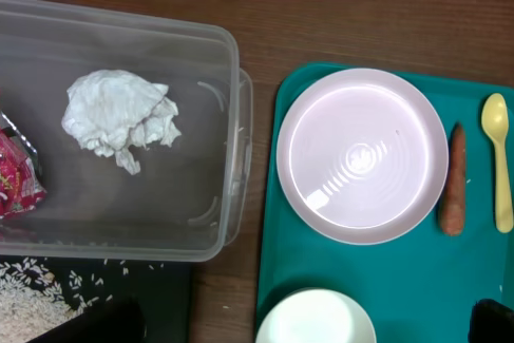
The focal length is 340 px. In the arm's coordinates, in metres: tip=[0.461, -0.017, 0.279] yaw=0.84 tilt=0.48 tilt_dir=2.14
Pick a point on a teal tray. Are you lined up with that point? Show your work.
Teal tray: pixel (418, 278)
Going straight down, the gripper lands at: (271, 222)
Error right in the picture ≈ 0.169 m
Error up in the picture ≈ -0.064 m
Picture right, in the arm's axes = (cos(yaw), sin(yaw)) = (cos(0.84), sin(0.84)) = (0.667, 0.745)
Picture up, in the arm's axes = (-sin(yaw), cos(yaw)) = (-0.745, 0.667)
Move = error right × picture right + error up × picture up = 0.169 × (0.667, 0.745) + (-0.064) × (-0.745, 0.667) = (0.160, 0.083) m
Target = tip + move = (0.461, -0.017) + (0.160, 0.083) = (0.621, 0.066) m
Distance to move = √(0.160² + 0.083²) = 0.180 m
Lined up (within 0.02 m)? 0.180 ≥ 0.02, so no
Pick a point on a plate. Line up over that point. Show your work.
Plate: pixel (362, 146)
Going straight down, the gripper lands at: (271, 222)
Error right in the picture ≈ 0.100 m
Error up in the picture ≈ 0.085 m
Picture right, in the arm's axes = (cos(yaw), sin(yaw)) = (cos(0.84), sin(0.84)) = (0.667, 0.745)
Picture up, in the arm's axes = (-sin(yaw), cos(yaw)) = (-0.745, 0.667)
Move = error right × picture right + error up × picture up = 0.100 × (0.667, 0.745) + 0.085 × (-0.745, 0.667) = (0.003, 0.131) m
Target = tip + move = (0.461, -0.017) + (0.003, 0.131) = (0.464, 0.114) m
Distance to move = √(0.003² + 0.131²) = 0.131 m
Lined up to begin with (within 0.02 m)? 0.131 ≥ 0.02, so no
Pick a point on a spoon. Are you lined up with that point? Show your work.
Spoon: pixel (493, 116)
Going straight down, the gripper lands at: (271, 222)
Error right in the picture ≈ 0.248 m
Error up in the picture ≈ 0.122 m
Picture right, in the arm's axes = (cos(yaw), sin(yaw)) = (cos(0.84), sin(0.84)) = (0.667, 0.745)
Picture up, in the arm's axes = (-sin(yaw), cos(yaw)) = (-0.745, 0.667)
Move = error right × picture right + error up × picture up = 0.248 × (0.667, 0.745) + 0.122 × (-0.745, 0.667) = (0.075, 0.266) m
Target = tip + move = (0.461, -0.017) + (0.075, 0.266) = (0.536, 0.249) m
Distance to move = √(0.075² + 0.266²) = 0.276 m
Lined up (within 0.02 m)? 0.276 ≥ 0.02, so no
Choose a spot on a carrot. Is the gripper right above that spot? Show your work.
Carrot: pixel (453, 205)
Going straight down, the gripper lands at: (271, 222)
Error right in the picture ≈ 0.196 m
Error up in the picture ≈ 0.021 m
Picture right, in the arm's axes = (cos(yaw), sin(yaw)) = (cos(0.84), sin(0.84)) = (0.667, 0.745)
Picture up, in the arm's axes = (-sin(yaw), cos(yaw)) = (-0.745, 0.667)
Move = error right × picture right + error up × picture up = 0.196 × (0.667, 0.745) + 0.021 × (-0.745, 0.667) = (0.115, 0.160) m
Target = tip + move = (0.461, -0.017) + (0.115, 0.160) = (0.576, 0.143) m
Distance to move = √(0.115² + 0.160²) = 0.197 m
Lined up (within 0.02 m)? 0.197 ≥ 0.02, so no
